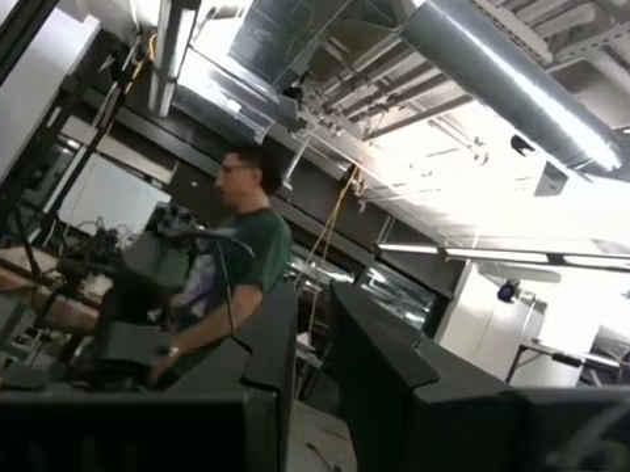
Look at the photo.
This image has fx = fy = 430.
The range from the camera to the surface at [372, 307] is 9 cm.
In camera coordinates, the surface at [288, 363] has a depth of 7 cm.
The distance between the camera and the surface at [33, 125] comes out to 330 cm.
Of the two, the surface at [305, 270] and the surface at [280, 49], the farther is the surface at [305, 270].
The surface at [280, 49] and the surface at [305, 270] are 275 cm apart.
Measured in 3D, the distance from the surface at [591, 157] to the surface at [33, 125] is 394 cm.
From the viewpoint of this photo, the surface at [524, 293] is 505 cm away.
